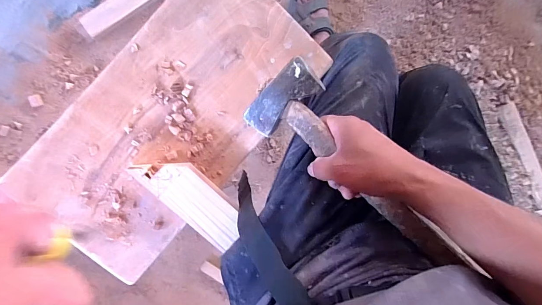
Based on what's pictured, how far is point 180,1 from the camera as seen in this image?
0.425 meters

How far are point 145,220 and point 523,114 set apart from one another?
1.144 meters

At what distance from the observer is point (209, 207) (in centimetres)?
45.1

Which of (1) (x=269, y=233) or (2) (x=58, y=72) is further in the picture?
(2) (x=58, y=72)

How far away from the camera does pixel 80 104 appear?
1.416 feet

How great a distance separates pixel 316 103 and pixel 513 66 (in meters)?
0.923

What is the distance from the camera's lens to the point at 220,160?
482mm

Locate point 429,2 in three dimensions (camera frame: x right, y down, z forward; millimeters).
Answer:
(465, -444, 953)

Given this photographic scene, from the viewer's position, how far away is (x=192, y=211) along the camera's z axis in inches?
17.70

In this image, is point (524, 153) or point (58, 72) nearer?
point (58, 72)

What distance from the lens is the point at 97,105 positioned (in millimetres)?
436

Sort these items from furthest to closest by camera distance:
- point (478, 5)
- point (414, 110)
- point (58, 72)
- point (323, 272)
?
point (478, 5) → point (58, 72) → point (414, 110) → point (323, 272)

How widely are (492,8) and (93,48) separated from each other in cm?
116.9

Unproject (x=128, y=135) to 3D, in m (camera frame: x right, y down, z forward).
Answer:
(-0.207, -0.025, 0.451)

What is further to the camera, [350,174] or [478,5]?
[478,5]

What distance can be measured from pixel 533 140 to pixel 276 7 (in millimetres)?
1051

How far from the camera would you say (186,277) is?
1.056m

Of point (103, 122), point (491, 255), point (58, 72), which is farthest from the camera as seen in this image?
point (58, 72)

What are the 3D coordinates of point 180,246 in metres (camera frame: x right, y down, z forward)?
(-0.290, 0.297, 1.018)

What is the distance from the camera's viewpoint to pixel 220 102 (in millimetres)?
463

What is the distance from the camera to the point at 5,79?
0.810 m

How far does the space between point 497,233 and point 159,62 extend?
0.429 metres

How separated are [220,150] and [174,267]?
0.715 m
